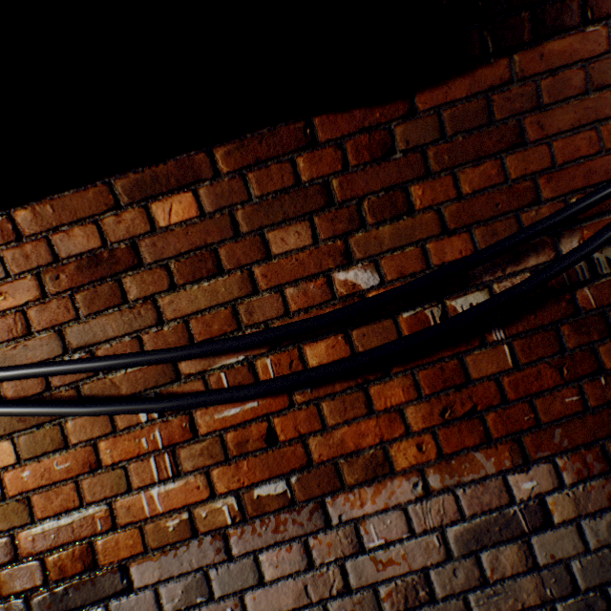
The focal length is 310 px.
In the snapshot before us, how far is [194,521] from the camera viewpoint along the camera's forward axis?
93cm

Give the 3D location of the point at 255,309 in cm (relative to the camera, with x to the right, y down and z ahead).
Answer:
(-16, 1, 96)

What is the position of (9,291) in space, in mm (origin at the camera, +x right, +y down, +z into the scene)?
(-919, -43, 947)

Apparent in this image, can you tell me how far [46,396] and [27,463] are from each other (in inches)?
8.5

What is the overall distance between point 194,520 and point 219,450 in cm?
22

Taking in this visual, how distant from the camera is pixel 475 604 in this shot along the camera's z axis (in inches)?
34.8

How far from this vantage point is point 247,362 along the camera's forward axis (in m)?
0.96

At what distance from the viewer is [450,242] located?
97 centimetres

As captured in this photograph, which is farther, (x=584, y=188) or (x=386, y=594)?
(x=584, y=188)

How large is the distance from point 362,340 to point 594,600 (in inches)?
38.8

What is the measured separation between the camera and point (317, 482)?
932 mm

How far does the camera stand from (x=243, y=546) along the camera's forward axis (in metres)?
0.92

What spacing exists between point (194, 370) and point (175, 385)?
75mm

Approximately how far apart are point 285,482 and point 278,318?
0.50 metres

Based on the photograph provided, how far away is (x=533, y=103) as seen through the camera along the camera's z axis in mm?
948

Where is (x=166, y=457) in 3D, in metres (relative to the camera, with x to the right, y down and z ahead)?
(-0.43, 0.47, 0.95)

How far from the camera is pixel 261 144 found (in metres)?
0.92

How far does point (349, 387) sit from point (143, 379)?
2.12 feet

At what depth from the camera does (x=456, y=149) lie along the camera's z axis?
37.5 inches
